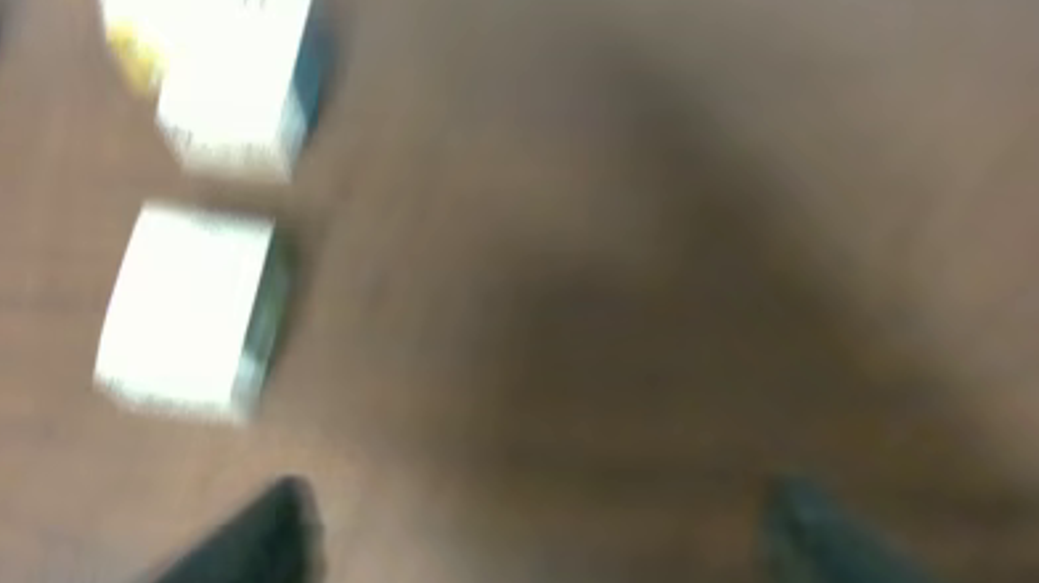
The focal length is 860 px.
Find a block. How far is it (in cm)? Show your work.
Location: (197, 306)
Opposite edges: (114, 293), (276, 334)
Apparent size = sqrt((276 - 114)^2 + (334 - 293)^2) = 167 px
Real size: about 3.8 cm
Distance from the camera = focal length * real size / apparent size = 860 * 3.8 / 167 = 19.6 cm
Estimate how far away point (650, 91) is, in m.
0.267
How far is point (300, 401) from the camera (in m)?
0.220
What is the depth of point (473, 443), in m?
0.219
